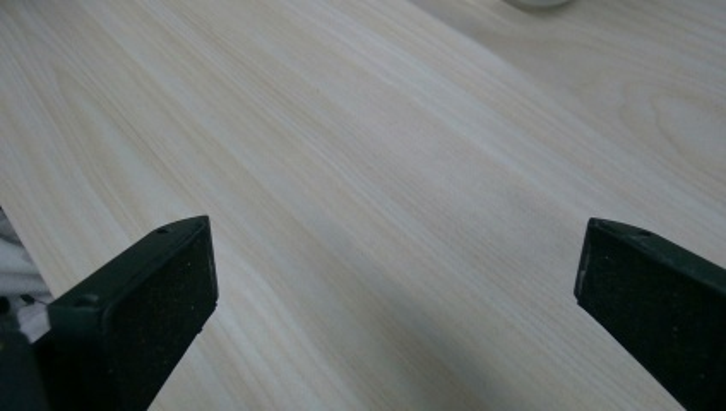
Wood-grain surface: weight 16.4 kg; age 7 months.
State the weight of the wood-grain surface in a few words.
16.4 kg

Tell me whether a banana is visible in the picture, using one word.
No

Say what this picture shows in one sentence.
Two dark gripper fingers are held open over a pale wood-grain surface with nothing between them.

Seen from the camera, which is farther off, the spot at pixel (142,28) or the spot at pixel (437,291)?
spot at pixel (142,28)

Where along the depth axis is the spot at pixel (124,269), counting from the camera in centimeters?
6.5

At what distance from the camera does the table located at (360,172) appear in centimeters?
17.8

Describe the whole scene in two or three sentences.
A pale surface with diagonal wood grain fills most of the view, and a dark gripper finger comes in from each lower side. Part of a rounded, light-coloured object is cut off by the top edge towards the right. At the left edge, something pale grey and crumpled shows beyond the surface.

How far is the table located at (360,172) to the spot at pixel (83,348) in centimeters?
13.5

